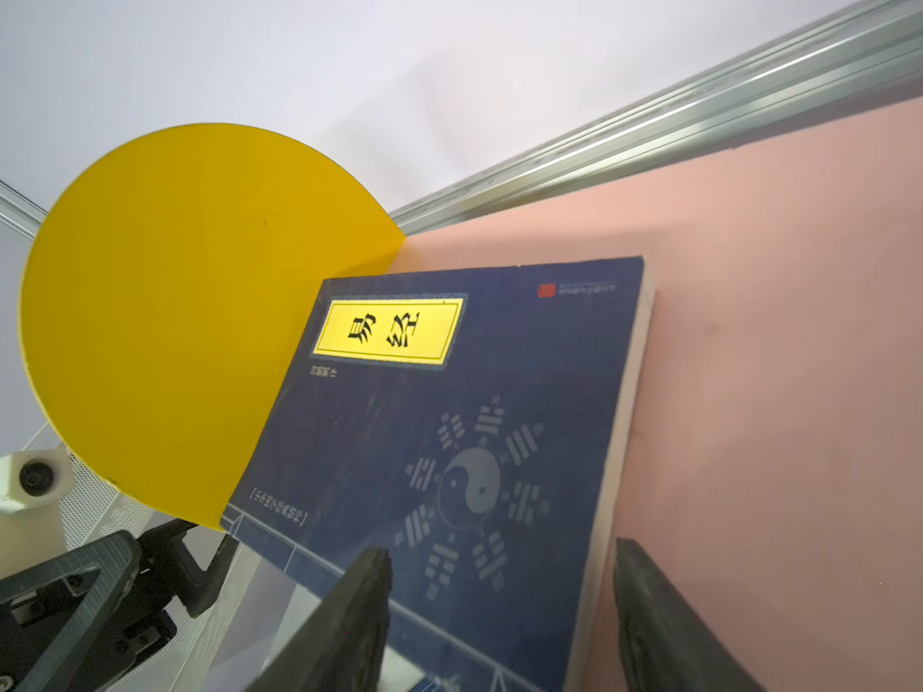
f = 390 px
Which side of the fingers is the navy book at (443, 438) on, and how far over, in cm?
left 1.8

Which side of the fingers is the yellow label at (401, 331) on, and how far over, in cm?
left 4.3

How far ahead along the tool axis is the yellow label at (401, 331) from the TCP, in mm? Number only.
106

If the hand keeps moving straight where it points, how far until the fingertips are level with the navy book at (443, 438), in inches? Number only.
2.0

